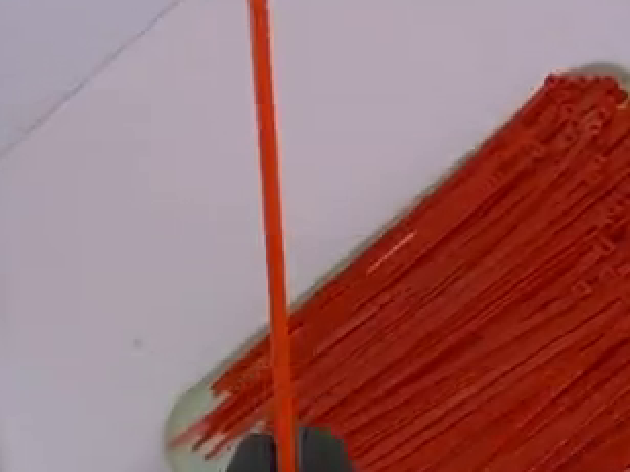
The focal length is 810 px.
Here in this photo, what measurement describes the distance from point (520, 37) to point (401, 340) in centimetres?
24.5

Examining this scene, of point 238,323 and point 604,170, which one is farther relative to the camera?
point 238,323

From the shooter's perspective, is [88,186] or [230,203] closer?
[230,203]

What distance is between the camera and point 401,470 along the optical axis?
1.427ft

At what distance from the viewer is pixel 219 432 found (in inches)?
19.87

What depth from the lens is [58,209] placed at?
722 mm

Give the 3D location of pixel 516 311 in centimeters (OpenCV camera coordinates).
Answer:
(11.1, 4.1, 45.2)

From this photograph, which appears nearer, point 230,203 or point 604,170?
point 604,170

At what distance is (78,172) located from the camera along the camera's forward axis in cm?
73.7

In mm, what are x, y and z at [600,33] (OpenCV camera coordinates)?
(193, -138, 542)

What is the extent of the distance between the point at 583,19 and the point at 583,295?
0.222m

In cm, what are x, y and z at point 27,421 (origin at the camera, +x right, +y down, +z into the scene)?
(-21.1, 13.6, 59.1)

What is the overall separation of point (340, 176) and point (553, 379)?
0.730ft

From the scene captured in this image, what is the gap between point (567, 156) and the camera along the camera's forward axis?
0.484 meters

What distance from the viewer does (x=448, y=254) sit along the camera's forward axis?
49.1cm

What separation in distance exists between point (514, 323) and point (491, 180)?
0.318 feet

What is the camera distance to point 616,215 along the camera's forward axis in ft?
1.480

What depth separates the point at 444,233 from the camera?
0.497 m

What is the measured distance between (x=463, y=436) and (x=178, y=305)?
24.0cm

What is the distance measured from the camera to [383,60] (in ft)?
2.061

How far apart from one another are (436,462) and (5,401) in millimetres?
354

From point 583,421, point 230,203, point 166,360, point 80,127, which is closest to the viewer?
point 583,421

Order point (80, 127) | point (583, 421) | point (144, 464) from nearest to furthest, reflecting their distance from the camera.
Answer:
point (583, 421) < point (144, 464) < point (80, 127)
